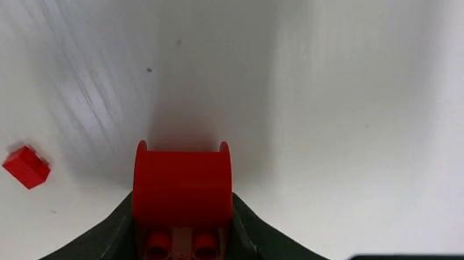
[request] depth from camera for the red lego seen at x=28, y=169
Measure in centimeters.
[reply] ~14.1 cm
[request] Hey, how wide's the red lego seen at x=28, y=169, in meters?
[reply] ~0.017 m
